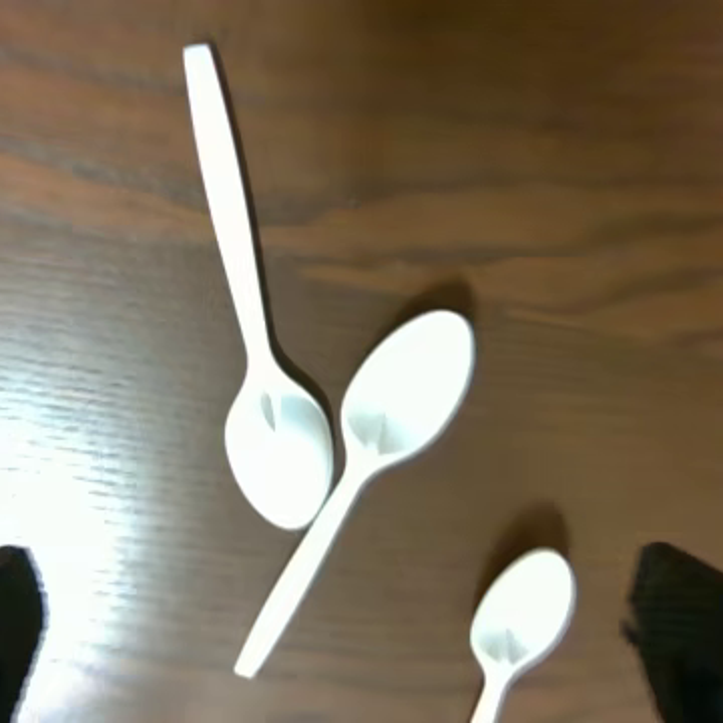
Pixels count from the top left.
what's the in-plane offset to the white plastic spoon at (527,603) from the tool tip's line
Right 80 millimetres and down 124 millimetres
